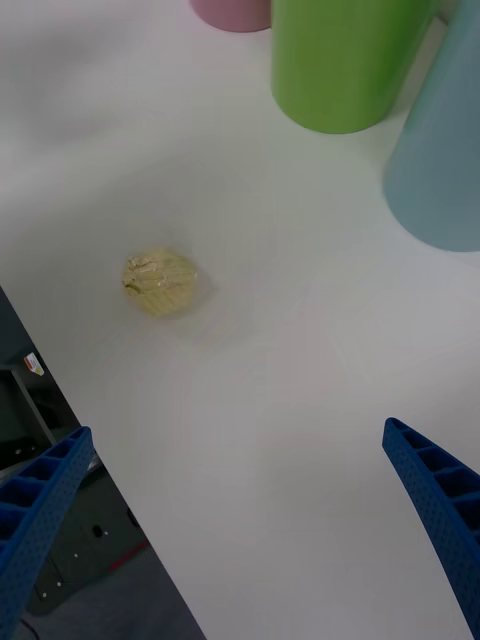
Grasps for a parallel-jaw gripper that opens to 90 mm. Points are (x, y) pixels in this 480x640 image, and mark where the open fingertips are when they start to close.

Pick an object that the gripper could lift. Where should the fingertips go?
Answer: [[124, 308], [200, 256]]

